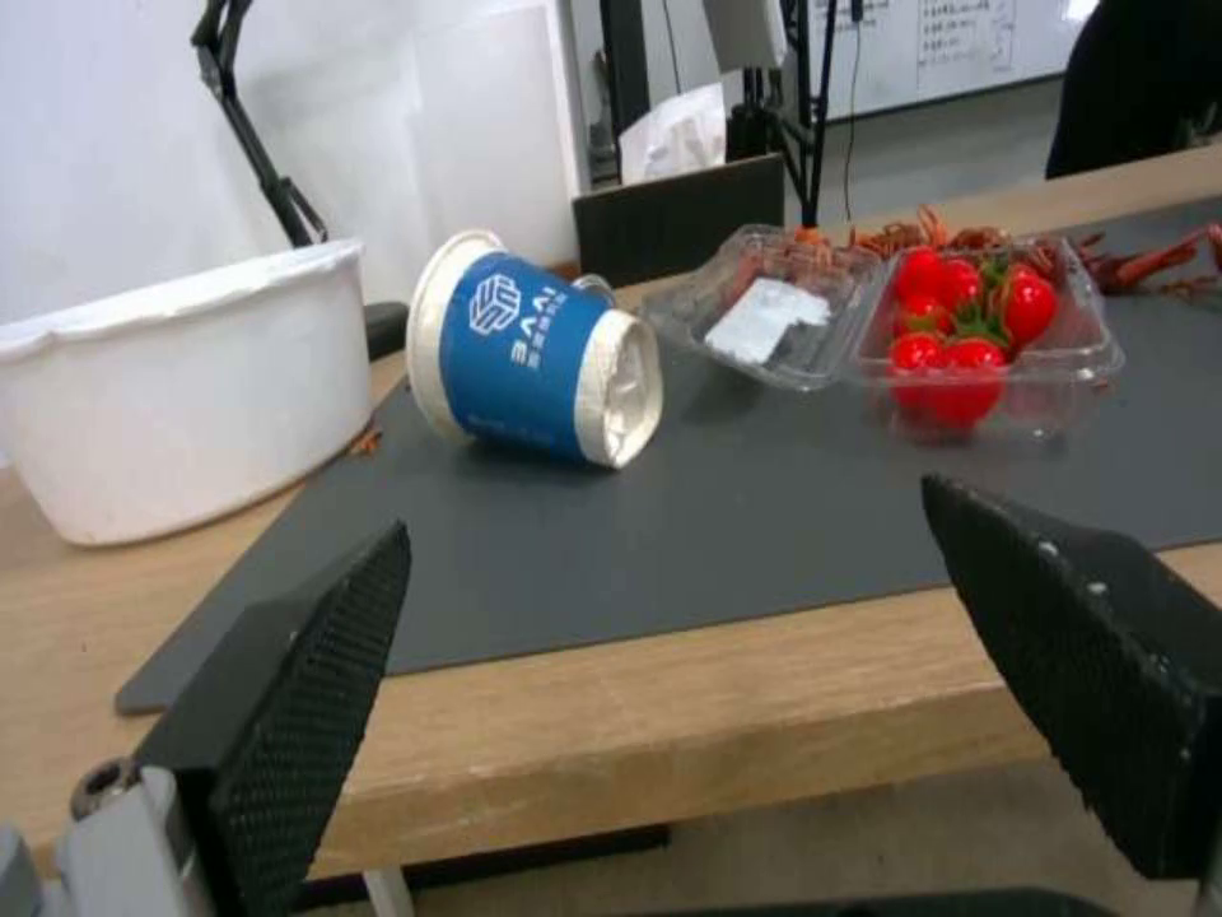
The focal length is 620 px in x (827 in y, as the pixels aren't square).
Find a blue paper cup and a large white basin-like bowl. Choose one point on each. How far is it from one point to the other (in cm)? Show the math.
Blue paper cup: at (530, 353), depth ≈ 29.3 cm
Large white basin-like bowl: at (178, 383), depth ≈ 31.2 cm
Difference across the image ≈ 18.1 cm
Depth difference = 31.2 - 29.3 = 1.9 cm
Distance = sqrt(difference across the image^2 + depth difference^2) = sqrt(18.1^2 + 1.9^2) = 18.2 cm
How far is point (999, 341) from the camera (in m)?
0.31
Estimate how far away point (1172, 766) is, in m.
0.07
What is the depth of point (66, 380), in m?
0.29
